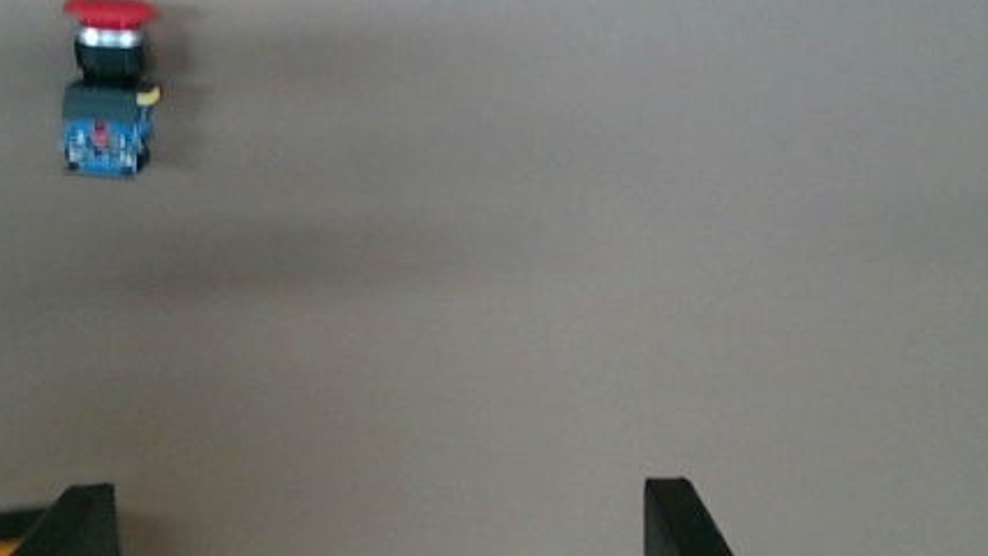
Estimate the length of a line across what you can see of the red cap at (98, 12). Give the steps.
Physical size: about 3.6 cm
Edge pixels: (68, 12), (153, 12)
Size in the image = 153 - 68 = 85 px
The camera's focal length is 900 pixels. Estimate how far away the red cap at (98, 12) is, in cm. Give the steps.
Depth = focal length * physical size / size in the image = 900 * 3.6 / 85 = 38.1 cm
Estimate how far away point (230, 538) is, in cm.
47.9
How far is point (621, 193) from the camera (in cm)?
43.8
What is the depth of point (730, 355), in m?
0.459
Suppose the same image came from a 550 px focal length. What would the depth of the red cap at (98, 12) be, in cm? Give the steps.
Depth = focal length * physical size / size in the image = 550 * 3.6 / 85 = 23.3 cm
